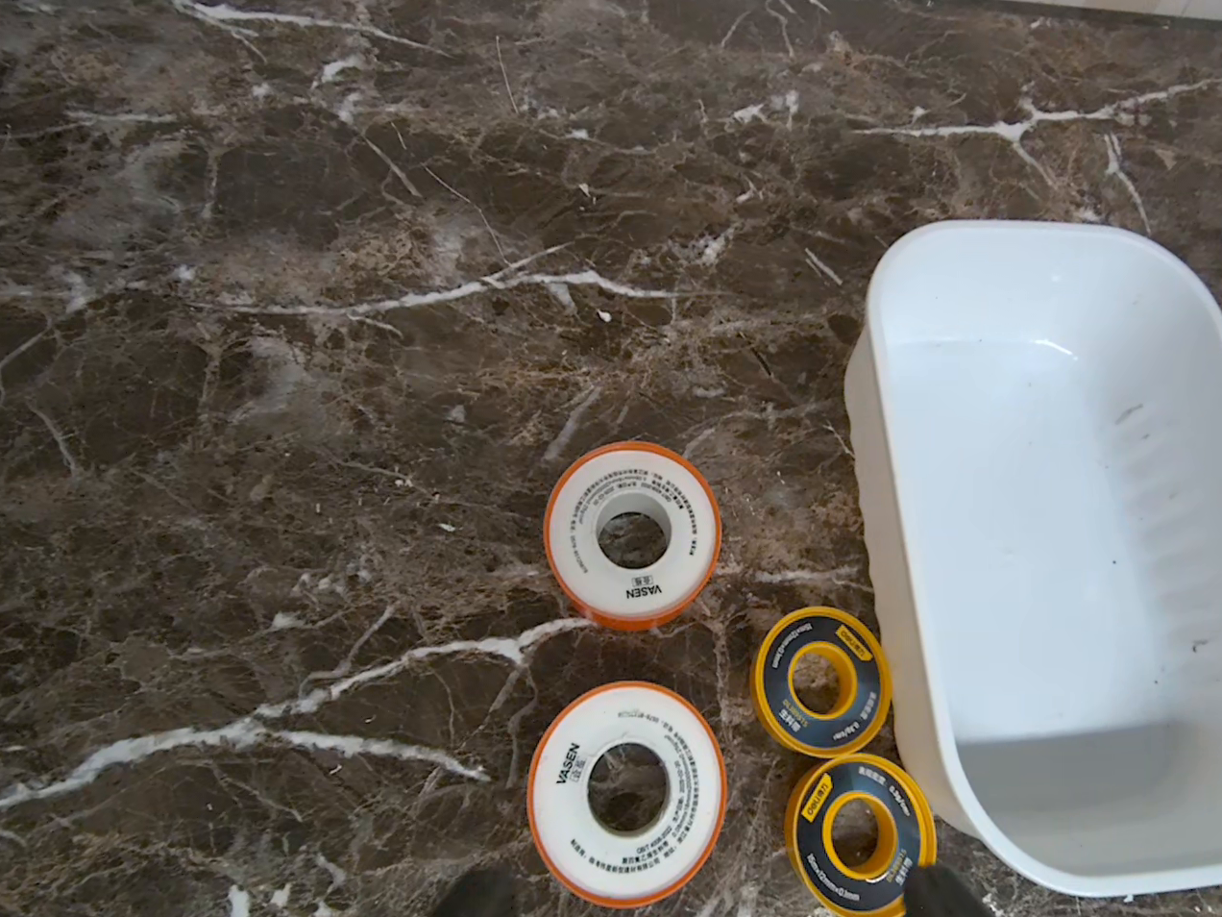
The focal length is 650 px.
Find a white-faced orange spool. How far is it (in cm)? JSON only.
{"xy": [631, 478], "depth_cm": 26.9}
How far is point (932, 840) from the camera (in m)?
0.249
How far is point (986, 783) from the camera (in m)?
0.271
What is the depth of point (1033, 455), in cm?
32.1
